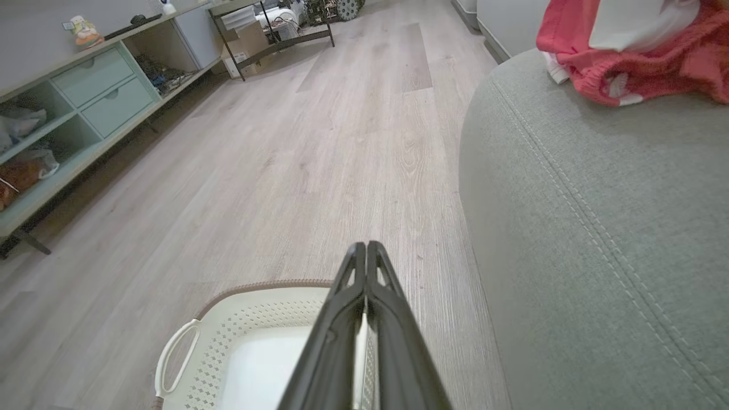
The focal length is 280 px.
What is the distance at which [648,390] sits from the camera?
0.502ft

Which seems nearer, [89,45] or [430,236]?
[430,236]

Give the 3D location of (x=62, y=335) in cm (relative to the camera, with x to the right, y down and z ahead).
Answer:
(-83.4, 35.9, 75.6)

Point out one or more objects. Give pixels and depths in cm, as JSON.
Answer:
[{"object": "metal rack", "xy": [268, 28], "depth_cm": 241.6}]

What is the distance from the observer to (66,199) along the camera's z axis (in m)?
1.469

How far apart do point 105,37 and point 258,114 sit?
107.2cm

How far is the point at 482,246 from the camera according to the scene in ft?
1.223

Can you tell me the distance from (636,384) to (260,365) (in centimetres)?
50.5

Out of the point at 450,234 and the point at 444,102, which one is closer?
the point at 450,234

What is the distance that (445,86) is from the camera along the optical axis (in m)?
1.228

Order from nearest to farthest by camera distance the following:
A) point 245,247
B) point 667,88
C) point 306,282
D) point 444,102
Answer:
point 667,88
point 306,282
point 245,247
point 444,102

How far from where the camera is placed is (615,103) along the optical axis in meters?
0.239

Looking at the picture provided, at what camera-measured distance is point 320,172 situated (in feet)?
3.240

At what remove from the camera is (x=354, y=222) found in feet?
2.526

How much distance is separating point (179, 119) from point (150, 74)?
0.373 meters

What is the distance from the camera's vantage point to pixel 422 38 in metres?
1.819

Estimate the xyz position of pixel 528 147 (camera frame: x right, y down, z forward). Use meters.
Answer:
(0.168, -0.059, 0.292)

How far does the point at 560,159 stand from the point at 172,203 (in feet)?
4.120
